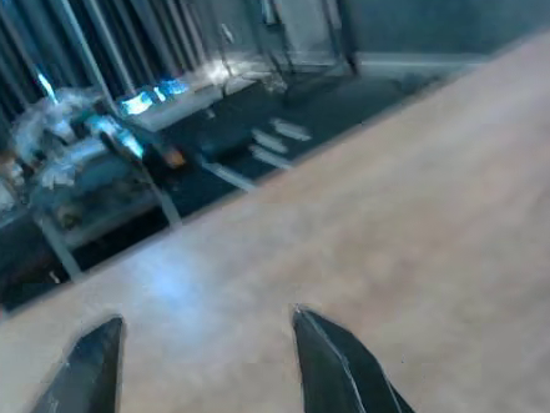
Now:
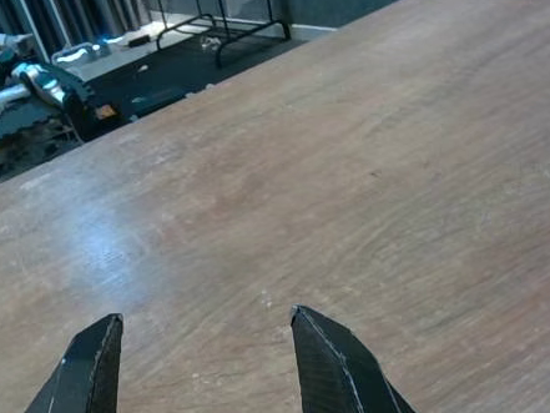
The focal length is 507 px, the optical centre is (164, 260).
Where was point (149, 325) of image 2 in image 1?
out of view
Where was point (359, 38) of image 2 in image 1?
[478, 99]
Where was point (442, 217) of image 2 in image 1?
out of view
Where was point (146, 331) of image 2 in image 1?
out of view
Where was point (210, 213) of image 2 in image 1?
[358, 308]
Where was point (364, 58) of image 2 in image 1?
[491, 123]
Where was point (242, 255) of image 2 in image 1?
[409, 361]
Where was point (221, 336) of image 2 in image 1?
out of view
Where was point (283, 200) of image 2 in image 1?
[440, 295]
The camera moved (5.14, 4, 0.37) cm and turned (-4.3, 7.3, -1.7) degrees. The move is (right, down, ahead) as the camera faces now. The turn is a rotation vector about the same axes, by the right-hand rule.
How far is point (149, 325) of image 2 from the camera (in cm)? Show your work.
Match in image 1: out of view, so can't triangulate
Depth by eye ≈ 26.4 cm
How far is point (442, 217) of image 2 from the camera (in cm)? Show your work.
Match in image 1: out of view, so can't triangulate
Depth by eye ≈ 25.7 cm
